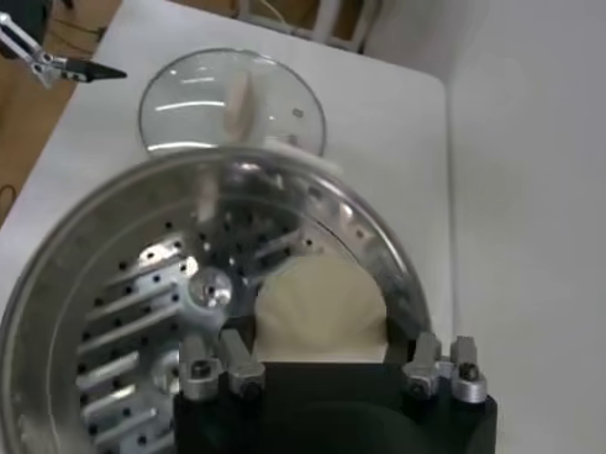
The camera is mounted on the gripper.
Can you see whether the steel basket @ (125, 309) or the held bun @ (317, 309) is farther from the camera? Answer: the steel basket
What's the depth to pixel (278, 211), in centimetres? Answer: about 40.1 cm
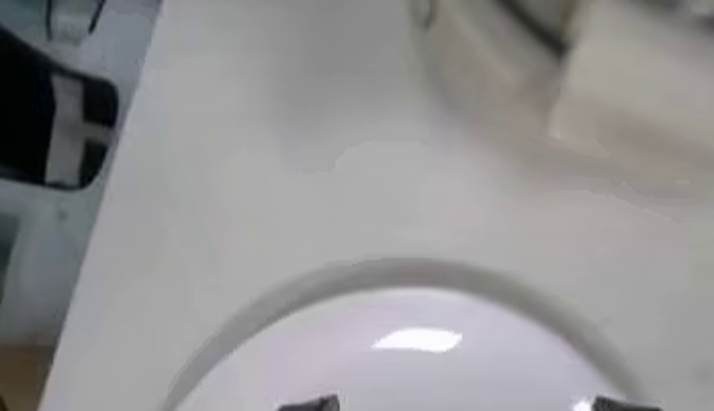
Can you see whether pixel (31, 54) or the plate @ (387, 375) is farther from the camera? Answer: pixel (31, 54)
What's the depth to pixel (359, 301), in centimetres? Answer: about 40.1 cm
